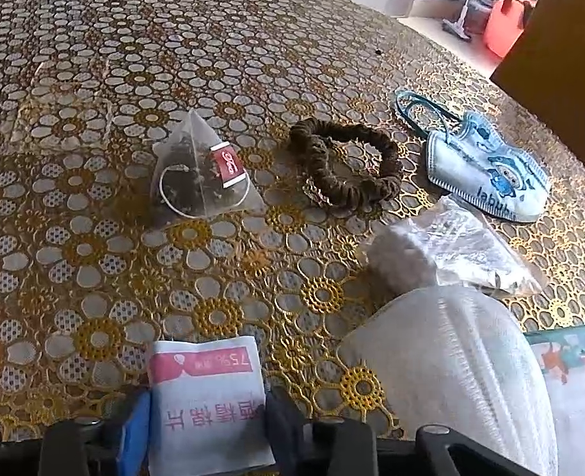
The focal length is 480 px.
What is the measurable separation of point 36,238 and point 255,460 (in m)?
0.143

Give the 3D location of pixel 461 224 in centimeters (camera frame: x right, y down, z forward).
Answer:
(8.9, -0.8, 24.2)

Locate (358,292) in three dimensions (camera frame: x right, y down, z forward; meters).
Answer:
(0.031, 0.025, 0.223)

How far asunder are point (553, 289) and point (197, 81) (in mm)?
265

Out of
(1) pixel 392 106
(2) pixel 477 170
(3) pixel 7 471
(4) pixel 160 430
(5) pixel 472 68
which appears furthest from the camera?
(5) pixel 472 68

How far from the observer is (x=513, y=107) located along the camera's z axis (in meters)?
0.415

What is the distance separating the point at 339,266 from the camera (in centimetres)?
23.0

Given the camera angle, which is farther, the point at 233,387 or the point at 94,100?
the point at 94,100

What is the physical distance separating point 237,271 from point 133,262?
47 mm

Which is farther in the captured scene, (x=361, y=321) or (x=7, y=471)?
(x=361, y=321)

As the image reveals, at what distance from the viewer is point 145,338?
0.592 feet

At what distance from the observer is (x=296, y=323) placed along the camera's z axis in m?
0.203

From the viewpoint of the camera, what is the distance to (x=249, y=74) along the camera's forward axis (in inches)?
12.89

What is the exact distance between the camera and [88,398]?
0.158 meters

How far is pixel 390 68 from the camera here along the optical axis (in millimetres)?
390

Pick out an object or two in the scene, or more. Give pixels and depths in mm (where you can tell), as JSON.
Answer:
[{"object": "brown hair tie", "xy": [345, 164]}, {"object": "round table", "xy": [98, 68], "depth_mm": 296}, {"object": "tea bag", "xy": [204, 174], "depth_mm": 215}]

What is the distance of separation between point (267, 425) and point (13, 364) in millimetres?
105

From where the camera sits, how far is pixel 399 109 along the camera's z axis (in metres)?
0.337
